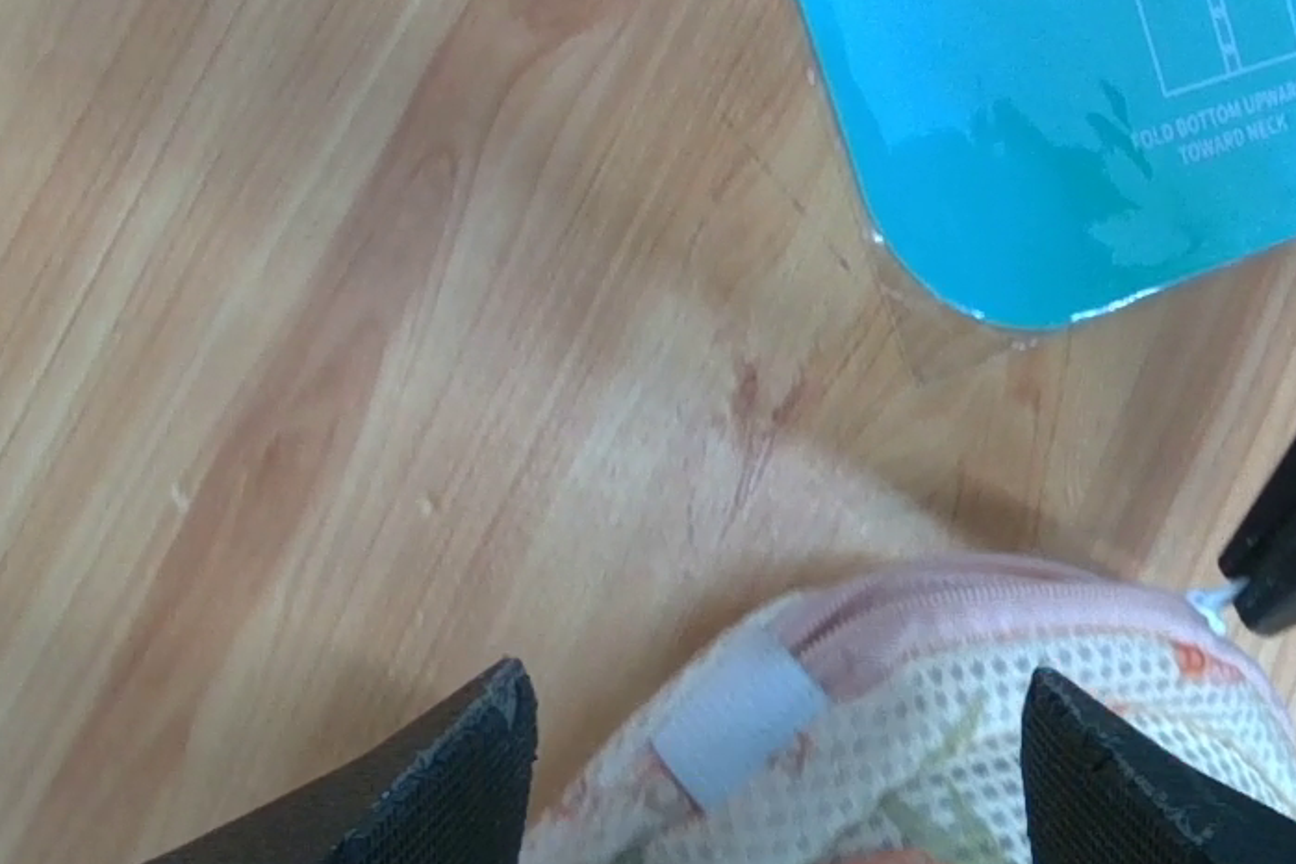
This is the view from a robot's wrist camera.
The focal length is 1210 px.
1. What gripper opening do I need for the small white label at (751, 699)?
roughly 1.6 cm
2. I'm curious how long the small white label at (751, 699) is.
roughly 2.3 cm
